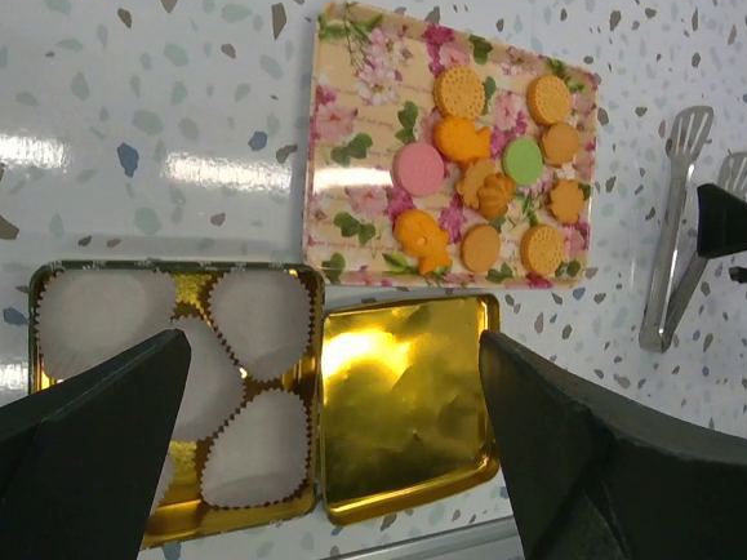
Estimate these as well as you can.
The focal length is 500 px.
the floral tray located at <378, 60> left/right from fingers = 26 mm right
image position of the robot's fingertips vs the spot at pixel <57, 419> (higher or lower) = higher
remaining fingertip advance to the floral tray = 301 mm
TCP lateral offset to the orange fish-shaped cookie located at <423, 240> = 62 mm right
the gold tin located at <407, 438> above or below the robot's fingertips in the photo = below
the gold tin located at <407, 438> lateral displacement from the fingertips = 50 mm right
